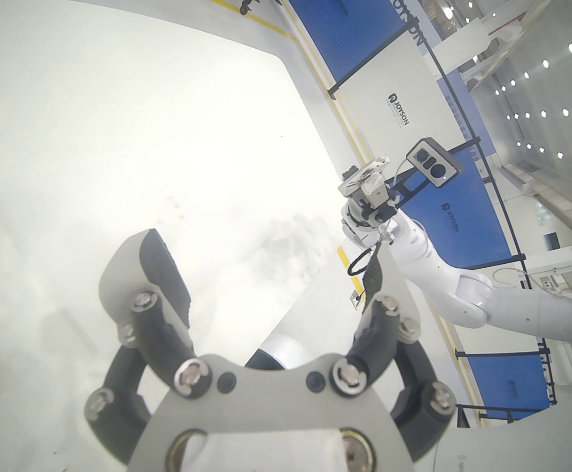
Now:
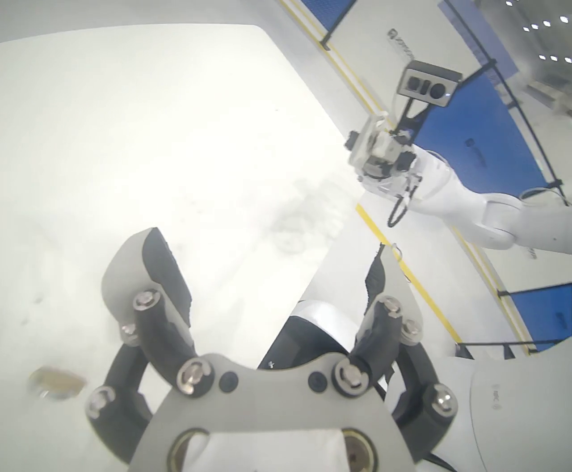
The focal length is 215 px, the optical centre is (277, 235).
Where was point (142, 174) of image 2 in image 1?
[127, 164]
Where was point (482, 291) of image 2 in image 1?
[442, 349]
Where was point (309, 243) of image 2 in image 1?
[290, 274]
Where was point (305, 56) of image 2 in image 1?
[313, 100]
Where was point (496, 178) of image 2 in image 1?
[465, 243]
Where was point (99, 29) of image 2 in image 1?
[123, 12]
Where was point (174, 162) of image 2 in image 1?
[165, 160]
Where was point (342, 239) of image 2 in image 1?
[318, 275]
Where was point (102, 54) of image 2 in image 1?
[119, 35]
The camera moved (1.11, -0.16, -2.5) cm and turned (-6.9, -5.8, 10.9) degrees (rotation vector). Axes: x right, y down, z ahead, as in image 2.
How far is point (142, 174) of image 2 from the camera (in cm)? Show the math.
Match in image 1: (127, 164)
Lens distortion: small
Without the rotation = (127, 164) rotated by (6.9, 5.8, -10.9) degrees = (140, 167)
Disparity in y = 167 - 174 = -7 px, too small to triangulate
Depth by eye ≈ 30.4 cm
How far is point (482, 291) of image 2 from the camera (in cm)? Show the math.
Match in image 1: (442, 349)
Lens distortion: too large to triangulate
Depth by eye ≈ 284.5 cm
